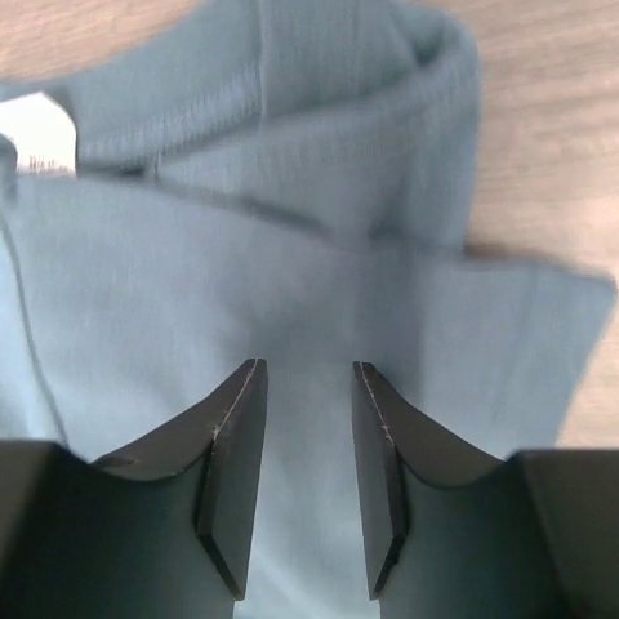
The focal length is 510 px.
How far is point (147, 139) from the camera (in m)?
0.153
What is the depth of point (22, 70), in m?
0.157
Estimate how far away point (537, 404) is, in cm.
14.9
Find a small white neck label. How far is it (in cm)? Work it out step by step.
Location: (39, 128)
Edge pixels: (26, 171), (28, 95)
Size in the image = sqrt((28 - 26)^2 + (171 - 95)^2) = 76 px
Actual size: about 2.4 cm
Distance = focal length * actual size / size in the image = 510 * 2.4 / 76 = 16.1 cm
